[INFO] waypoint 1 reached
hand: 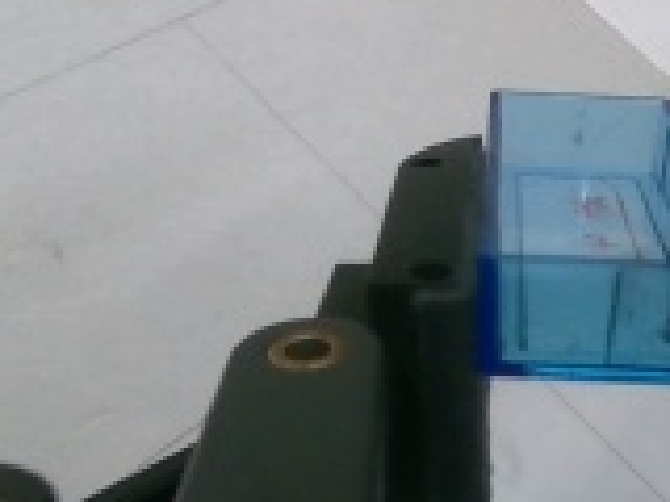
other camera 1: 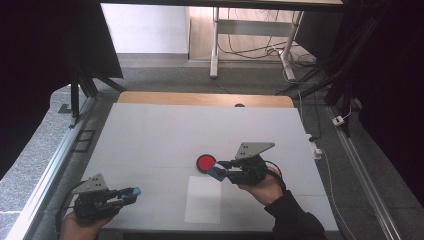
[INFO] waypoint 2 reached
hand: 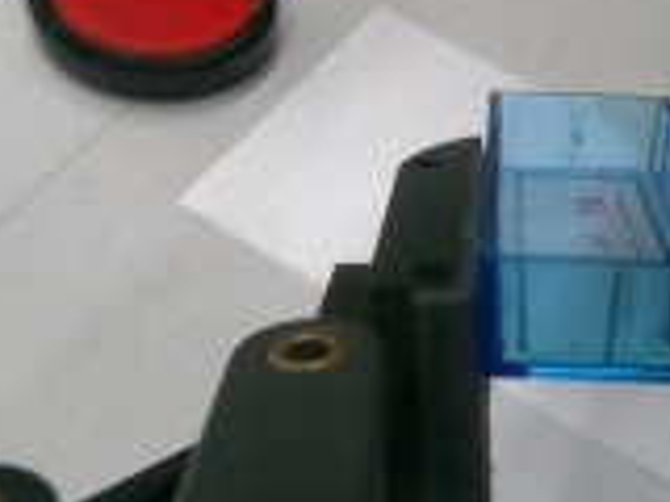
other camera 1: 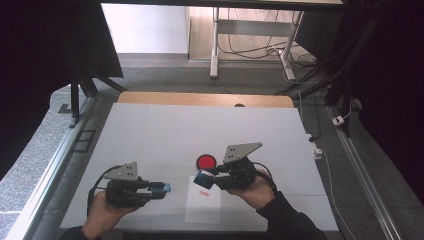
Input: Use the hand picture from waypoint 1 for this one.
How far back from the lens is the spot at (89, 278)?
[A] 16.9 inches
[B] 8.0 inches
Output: [B] 8.0 inches
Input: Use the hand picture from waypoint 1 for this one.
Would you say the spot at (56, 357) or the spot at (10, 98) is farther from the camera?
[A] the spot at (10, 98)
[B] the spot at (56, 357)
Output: [A] the spot at (10, 98)
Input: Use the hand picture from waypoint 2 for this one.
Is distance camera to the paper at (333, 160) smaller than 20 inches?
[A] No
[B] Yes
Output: [B] Yes
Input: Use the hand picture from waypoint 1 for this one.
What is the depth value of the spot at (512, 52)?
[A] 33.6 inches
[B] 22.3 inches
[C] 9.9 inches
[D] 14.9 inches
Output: [C] 9.9 inches
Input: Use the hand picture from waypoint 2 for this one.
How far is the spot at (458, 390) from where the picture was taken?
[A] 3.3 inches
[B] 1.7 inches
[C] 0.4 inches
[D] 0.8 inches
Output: [A] 3.3 inches
